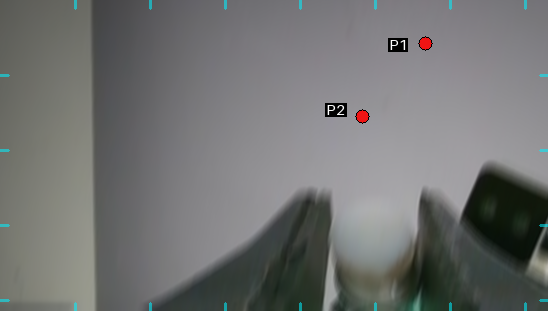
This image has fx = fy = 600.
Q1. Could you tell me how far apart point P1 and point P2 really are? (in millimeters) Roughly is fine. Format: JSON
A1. {"value_mm": 117}

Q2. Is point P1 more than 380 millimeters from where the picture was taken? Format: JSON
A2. {"value": true}

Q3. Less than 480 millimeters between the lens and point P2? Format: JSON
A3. {"value": false}

